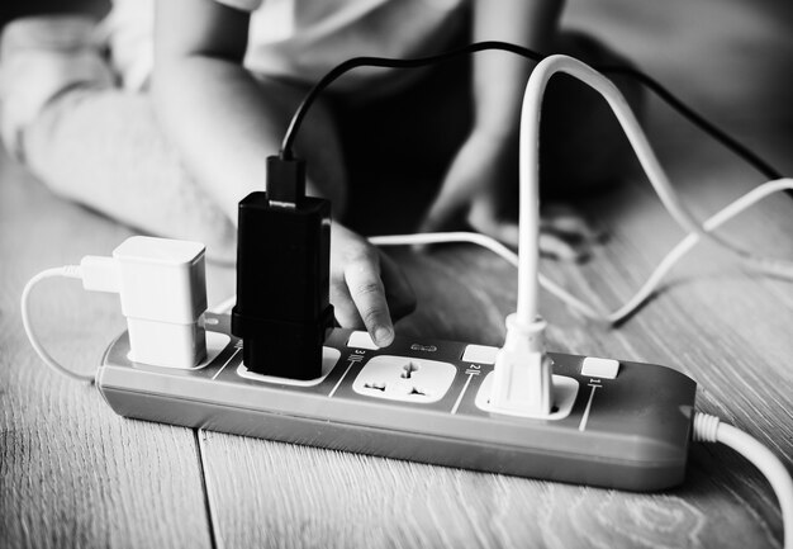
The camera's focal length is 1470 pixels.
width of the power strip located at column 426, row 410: 50 mm.
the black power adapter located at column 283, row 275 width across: 38 mm.
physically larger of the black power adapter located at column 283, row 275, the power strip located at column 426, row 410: The power strip.
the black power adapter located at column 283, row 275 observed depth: 612 mm.
